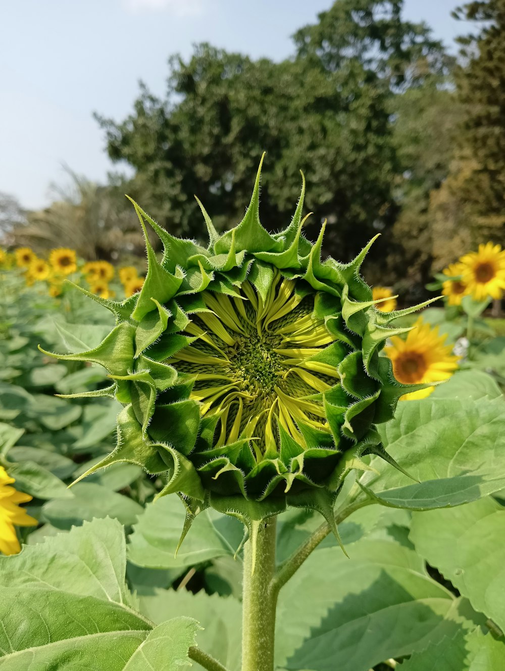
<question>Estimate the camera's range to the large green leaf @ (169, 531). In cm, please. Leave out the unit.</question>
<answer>36.7</answer>
